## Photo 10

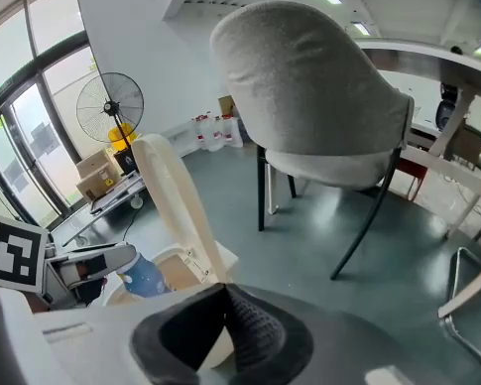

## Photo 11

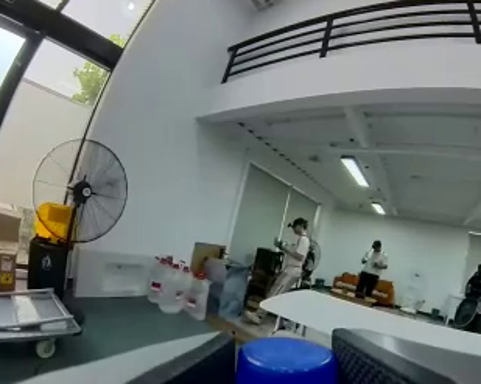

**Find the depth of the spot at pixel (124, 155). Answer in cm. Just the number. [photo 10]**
178.9

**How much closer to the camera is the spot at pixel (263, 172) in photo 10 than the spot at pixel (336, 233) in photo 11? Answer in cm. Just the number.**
621.6

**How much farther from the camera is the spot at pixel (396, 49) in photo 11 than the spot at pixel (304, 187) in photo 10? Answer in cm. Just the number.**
51.0

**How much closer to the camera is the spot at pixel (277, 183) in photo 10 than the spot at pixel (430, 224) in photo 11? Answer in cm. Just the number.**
398.7

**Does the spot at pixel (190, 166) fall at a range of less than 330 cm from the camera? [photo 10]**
yes

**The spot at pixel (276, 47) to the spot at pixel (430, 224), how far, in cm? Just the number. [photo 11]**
598.3

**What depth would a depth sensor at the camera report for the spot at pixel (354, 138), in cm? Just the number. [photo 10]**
23.5

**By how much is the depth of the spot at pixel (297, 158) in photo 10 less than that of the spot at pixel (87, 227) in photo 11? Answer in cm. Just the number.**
155.2

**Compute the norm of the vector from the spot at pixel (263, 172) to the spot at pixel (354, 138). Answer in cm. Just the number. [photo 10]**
44.7

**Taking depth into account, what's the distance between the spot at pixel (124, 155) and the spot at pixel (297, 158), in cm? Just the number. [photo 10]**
232.4

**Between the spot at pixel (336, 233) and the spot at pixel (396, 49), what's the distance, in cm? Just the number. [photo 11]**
613.1

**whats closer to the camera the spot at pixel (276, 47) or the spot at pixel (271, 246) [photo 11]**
spot at pixel (276, 47)

